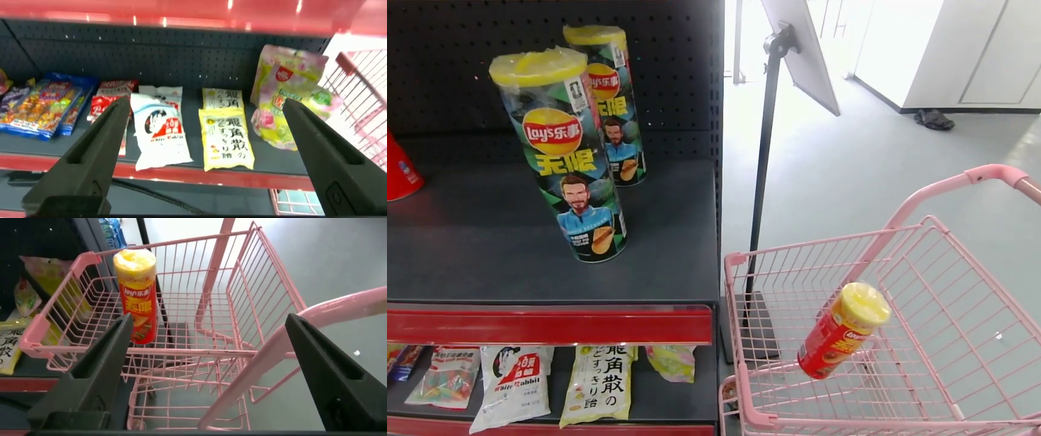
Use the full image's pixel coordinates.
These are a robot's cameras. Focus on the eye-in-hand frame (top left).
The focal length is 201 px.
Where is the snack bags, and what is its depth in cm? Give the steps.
Pixel: (226, 136)
Endpoints: (202, 141), (248, 137)
Span in pixels = √((248 − 202)² + (141 − 137)²) = 46 px
Physical span ≈ 12.3 cm
Depth = focal length × physical span / span in pixels = 201 × 12.3 / 46 = 53.7 cm
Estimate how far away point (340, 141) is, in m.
0.090
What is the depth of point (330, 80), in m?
0.544
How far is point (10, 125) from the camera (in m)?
0.527
